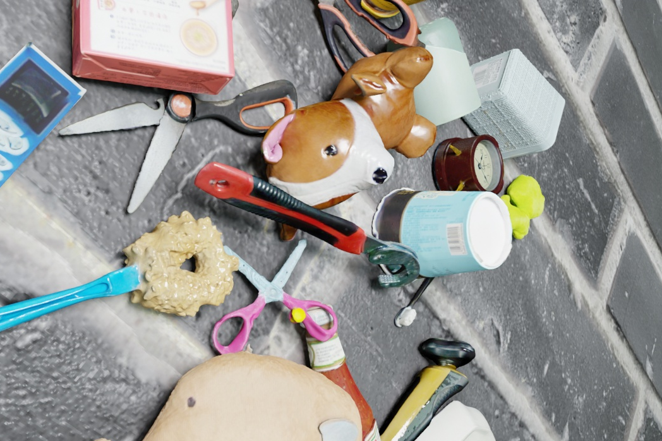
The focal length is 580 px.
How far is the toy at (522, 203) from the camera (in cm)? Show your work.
Edges: (512, 181), (528, 233)
Real size ≈ 7.6 cm
Apparent size = √((528 - 512)² + (233 - 181)²) = 54 px
Distance = focal length · real size / apparent size = 580 · 7.6 / 54 = 81.6 cm
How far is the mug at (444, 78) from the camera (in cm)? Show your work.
Edges: (422, 25), (452, 120)
Real size ≈ 11.4 cm
Apparent size = √((452 - 422)² + (120 - 25)²) = 100 px
Distance = focal length · real size / apparent size = 580 · 11.4 / 100 = 66.1 cm
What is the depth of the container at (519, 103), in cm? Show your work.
Edges: (513, 49), (513, 157)
Real size ≈ 14.2 cm
Apparent size = 157 - 49 = 108 px
Distance = focal length · real size / apparent size = 580 · 14.2 / 108 = 76.3 cm
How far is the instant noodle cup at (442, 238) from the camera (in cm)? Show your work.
Edges: (371, 231), (512, 236)
Real size ≈ 15.2 cm
Apparent size = √((512 - 371)² + (236 - 231)²) = 141 px
Distance = focal length · real size / apparent size = 580 · 15.2 / 141 = 62.5 cm
